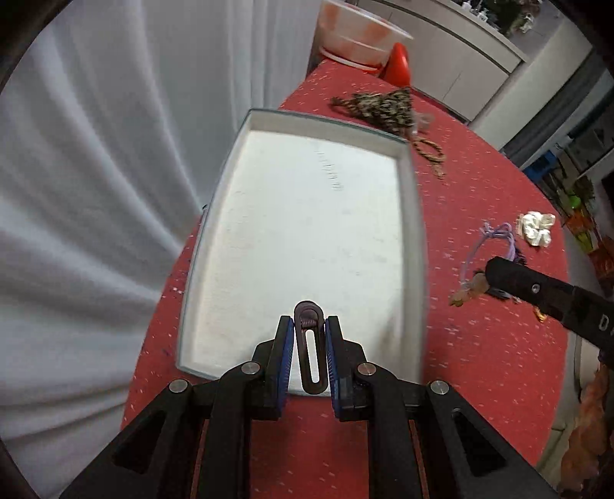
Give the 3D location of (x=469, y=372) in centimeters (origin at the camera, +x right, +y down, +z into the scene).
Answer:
(20.1, 13.8, 22.4)

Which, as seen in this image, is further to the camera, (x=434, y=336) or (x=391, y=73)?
(x=391, y=73)

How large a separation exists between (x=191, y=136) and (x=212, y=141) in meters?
0.089

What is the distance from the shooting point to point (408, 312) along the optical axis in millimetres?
224

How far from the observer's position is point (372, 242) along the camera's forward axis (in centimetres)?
24.9

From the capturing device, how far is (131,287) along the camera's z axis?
1.425 feet

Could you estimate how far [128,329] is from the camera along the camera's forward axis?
20.18 inches

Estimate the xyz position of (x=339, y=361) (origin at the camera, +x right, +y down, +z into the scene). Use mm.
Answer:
(13, 41, 91)

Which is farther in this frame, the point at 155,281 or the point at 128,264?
the point at 155,281

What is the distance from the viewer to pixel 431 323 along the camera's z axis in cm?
23.6

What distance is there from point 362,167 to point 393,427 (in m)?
0.284

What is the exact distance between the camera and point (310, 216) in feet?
0.807

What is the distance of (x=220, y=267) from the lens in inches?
8.58

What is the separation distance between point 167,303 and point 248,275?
0.295ft

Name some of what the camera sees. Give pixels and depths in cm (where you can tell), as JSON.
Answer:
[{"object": "red speckled table", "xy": [479, 364], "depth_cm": 22.9}, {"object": "dark hair clip", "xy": [309, 347]}, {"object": "white tray", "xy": [410, 230], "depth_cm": 24.9}]

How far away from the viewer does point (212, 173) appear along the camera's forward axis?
1.914ft

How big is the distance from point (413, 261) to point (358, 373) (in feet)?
0.599

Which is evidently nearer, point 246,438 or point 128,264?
point 246,438
